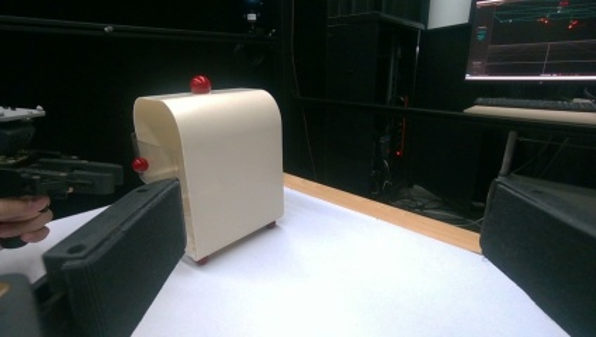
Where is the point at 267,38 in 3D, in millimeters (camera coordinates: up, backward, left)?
(649, -1518, 152)

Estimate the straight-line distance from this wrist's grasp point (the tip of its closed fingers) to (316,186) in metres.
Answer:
0.60

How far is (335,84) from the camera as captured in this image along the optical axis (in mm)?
1712

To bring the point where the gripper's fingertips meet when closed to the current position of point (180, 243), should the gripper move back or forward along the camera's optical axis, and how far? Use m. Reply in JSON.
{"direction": "back", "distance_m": 0.023}

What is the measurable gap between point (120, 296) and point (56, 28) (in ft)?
4.12

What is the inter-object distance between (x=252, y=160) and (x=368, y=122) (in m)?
1.44

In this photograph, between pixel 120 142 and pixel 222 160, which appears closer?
pixel 222 160

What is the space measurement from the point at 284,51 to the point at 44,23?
95.1 centimetres

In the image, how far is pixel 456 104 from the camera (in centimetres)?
186.4

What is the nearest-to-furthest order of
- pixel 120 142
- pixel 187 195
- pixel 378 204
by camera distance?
pixel 187 195, pixel 378 204, pixel 120 142

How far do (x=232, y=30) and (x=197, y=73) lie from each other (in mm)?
289

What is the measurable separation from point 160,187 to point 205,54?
1.43 meters

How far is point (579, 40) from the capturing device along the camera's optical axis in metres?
1.22

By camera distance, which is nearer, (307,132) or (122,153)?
(122,153)

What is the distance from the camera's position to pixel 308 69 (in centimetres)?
160.0

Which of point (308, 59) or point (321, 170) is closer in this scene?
point (308, 59)

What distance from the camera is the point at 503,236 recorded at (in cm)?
8.1

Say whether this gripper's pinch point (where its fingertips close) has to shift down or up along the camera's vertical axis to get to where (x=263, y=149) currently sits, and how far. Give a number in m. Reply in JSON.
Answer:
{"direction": "up", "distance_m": 0.033}

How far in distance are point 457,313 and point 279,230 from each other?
0.866 ft

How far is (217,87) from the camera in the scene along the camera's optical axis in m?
1.43

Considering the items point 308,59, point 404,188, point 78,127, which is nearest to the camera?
point 78,127

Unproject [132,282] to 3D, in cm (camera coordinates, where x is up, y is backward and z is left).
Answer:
(-2.5, -6.7, 3.6)

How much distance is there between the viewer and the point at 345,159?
1.84 meters

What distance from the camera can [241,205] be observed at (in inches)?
16.45

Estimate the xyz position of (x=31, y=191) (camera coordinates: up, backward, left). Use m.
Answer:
(-0.023, -0.306, 0.269)

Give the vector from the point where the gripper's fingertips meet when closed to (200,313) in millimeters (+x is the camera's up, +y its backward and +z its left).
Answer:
(-147, -209, 112)

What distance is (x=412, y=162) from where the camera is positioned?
88.38 inches
